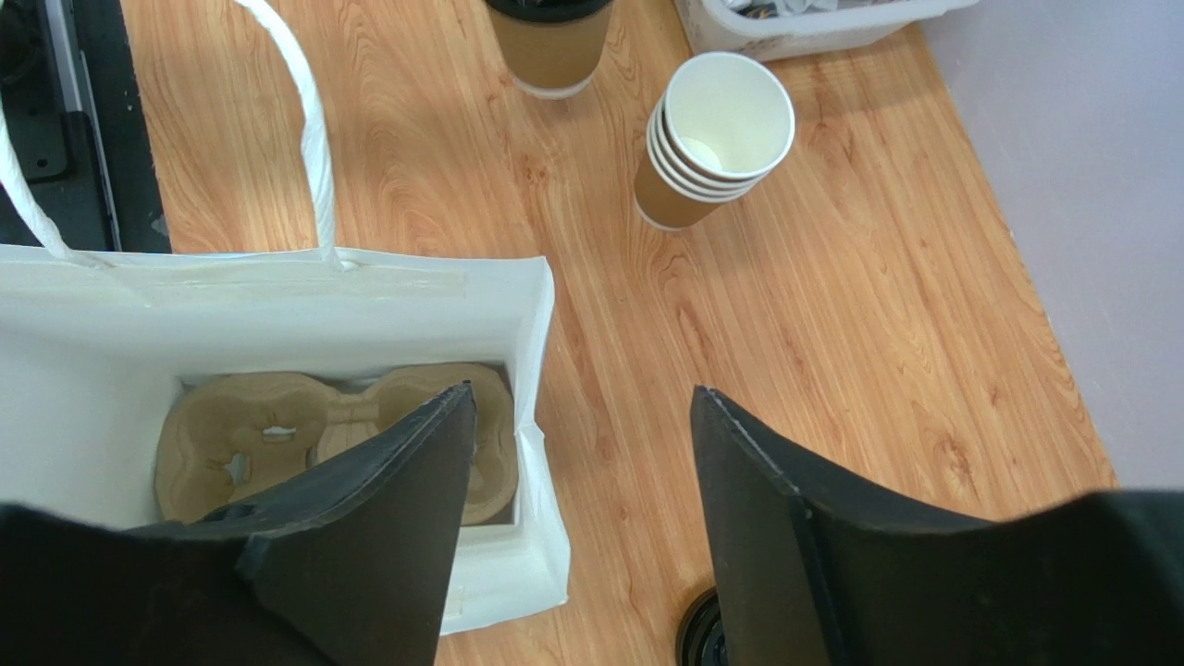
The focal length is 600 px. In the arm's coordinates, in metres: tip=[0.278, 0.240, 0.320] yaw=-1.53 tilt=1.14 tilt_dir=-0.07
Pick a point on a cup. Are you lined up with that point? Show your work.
Cup: at (548, 30)
Where the gripper would land if lowered vertically: (499, 450)
Error right in the picture: about 0.009 m
Error up in the picture: about 0.215 m
Picture right, in the arm's axes = (cos(yaw), sin(yaw)) = (cos(-1.53), sin(-1.53)) = (0.041, -0.999)
Picture up, in the arm's axes = (-sin(yaw), cos(yaw)) = (0.999, 0.041)
Move = error right * picture right + error up * picture up = 0.009 * (0.041, -0.999) + 0.215 * (0.999, 0.041) = (0.215, 0.000) m
Goal = tip + move = (0.278, 0.240) + (0.215, 0.000) = (0.493, 0.240) m
Length of the move = sqrt(0.215^2 + 0.000^2) = 0.215 m
Lined up (within 0.02 m)? 0.215 >= 0.02, so no
